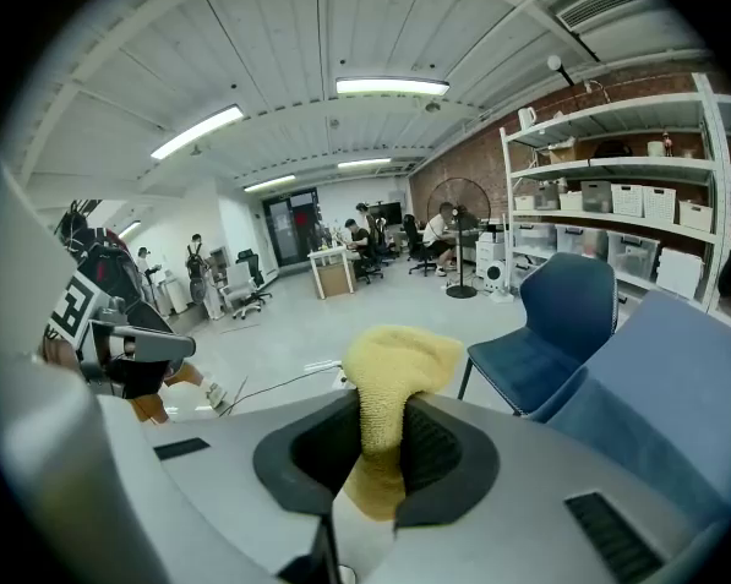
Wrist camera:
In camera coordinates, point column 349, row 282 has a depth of 3.1 meters.
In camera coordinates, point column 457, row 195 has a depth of 1.9 meters.
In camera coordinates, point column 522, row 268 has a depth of 1.7 meters.
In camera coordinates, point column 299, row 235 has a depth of 5.2 meters.
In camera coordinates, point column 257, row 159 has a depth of 3.2 meters.
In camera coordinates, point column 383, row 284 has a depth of 3.2 meters.
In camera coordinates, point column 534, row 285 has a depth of 0.7 meters.
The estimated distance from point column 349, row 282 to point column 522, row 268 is 2.5 meters.
